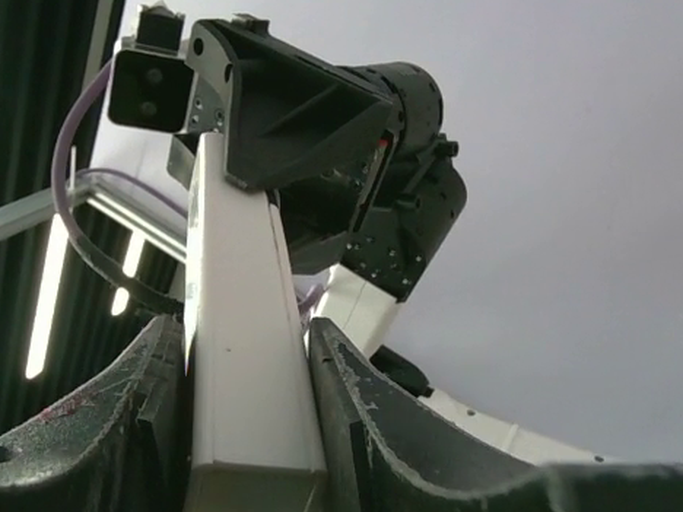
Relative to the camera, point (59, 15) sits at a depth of 231 centimeters.
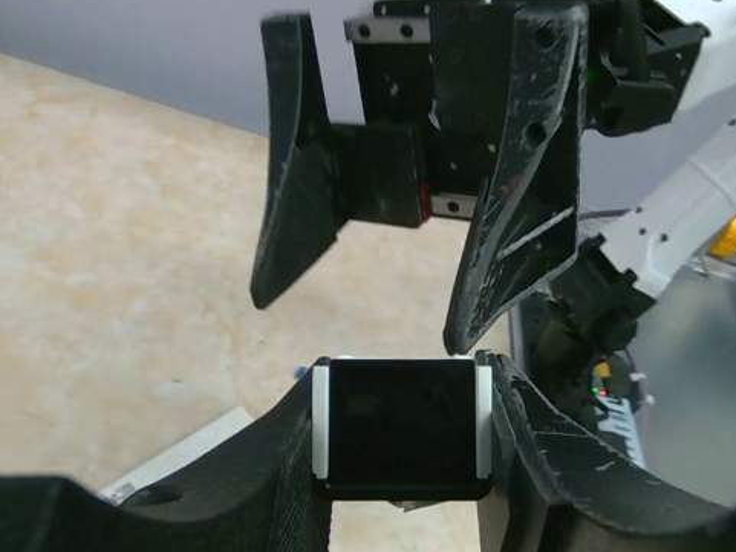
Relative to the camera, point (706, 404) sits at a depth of 71 centimeters.
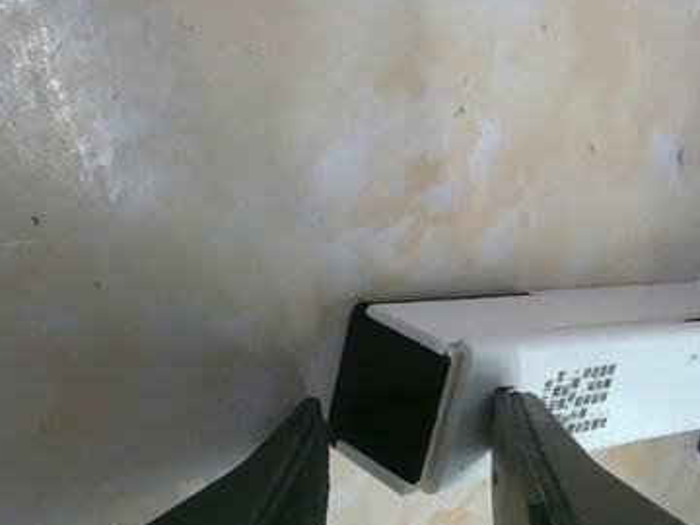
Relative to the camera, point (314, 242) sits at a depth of 14 centimeters.
